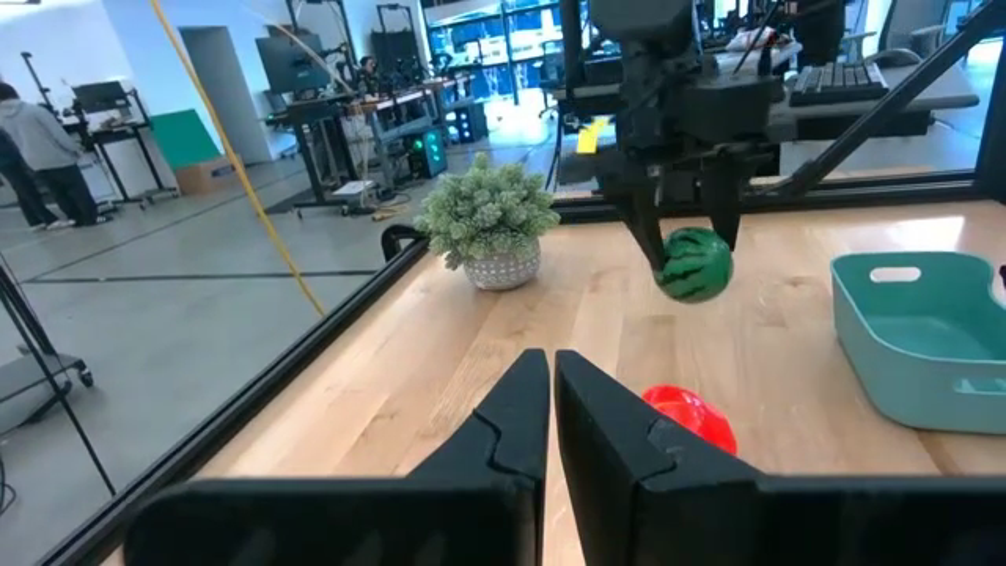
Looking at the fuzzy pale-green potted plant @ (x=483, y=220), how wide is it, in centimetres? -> 12.9 centimetres
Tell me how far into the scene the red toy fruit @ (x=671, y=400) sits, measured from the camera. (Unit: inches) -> 12.1 inches
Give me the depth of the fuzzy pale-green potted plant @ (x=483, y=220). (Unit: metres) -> 0.522 metres
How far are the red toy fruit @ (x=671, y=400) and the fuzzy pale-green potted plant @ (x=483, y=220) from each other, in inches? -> 11.1 inches
